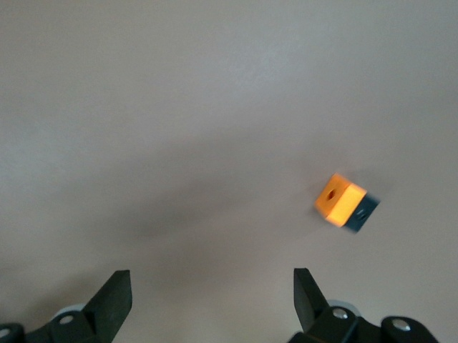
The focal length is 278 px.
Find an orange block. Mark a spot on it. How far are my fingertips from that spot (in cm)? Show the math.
Where the fingertips would meet: at (212, 273), depth ≈ 16.4 cm
Orange block: at (342, 202), depth ≈ 47.8 cm
Forward = object depth - fingertip depth = 47.8 - 16.4 = 31.4 cm
Right of the fingertips ≈ 20.4 cm
Down from the fingertips ≈ -0.8 cm
Total distance = sqrt(forward^2 + right^2 + down^2) = sqrt(31.4^2 + 20.4^2 + (-0.8)^2) = 37.5 cm
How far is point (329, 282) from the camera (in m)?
0.60
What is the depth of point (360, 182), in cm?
54.8
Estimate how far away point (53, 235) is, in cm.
56.5
